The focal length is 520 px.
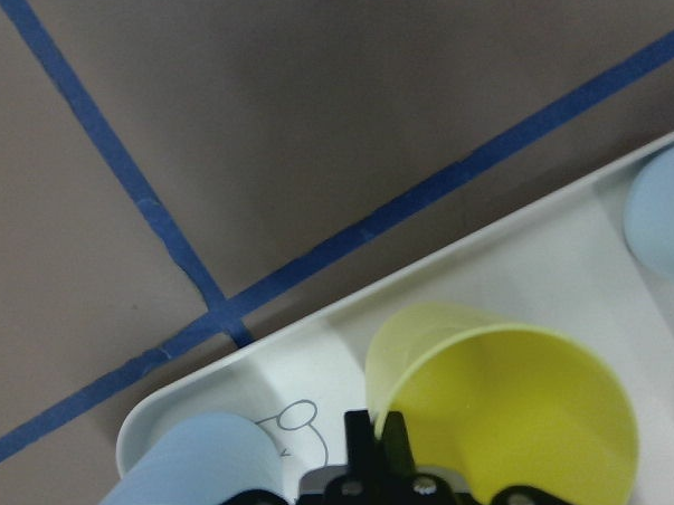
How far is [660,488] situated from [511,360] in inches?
4.62

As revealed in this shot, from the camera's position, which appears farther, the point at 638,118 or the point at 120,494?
the point at 638,118

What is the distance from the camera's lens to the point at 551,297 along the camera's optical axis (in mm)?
224

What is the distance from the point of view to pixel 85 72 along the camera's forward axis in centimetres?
20.5

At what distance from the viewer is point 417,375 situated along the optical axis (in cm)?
22.1

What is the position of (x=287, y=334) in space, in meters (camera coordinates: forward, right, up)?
(0.224, -0.021, -0.036)

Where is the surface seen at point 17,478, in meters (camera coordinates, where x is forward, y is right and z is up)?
(0.233, -0.146, -0.103)

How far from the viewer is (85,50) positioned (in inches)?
8.03

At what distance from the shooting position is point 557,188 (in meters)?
0.218

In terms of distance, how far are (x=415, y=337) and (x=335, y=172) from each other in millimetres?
80

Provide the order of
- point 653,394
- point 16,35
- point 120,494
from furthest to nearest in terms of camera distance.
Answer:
point 653,394 → point 16,35 → point 120,494

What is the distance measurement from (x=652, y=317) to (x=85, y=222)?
0.245 m

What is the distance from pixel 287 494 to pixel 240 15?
0.208 m

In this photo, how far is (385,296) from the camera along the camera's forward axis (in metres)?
0.224

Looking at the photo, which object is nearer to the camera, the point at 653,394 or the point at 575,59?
the point at 575,59

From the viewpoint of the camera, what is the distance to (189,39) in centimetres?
20.4

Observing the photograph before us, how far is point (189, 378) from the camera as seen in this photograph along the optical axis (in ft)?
0.727

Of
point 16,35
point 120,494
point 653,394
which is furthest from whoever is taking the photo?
point 653,394

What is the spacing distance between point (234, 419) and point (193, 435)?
23 millimetres

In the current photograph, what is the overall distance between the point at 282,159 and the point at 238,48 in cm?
4.6

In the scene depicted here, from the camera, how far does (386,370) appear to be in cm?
17.0

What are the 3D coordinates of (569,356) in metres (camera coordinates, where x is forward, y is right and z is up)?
(0.172, 0.077, -0.035)

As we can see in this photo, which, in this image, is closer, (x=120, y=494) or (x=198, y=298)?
(x=120, y=494)
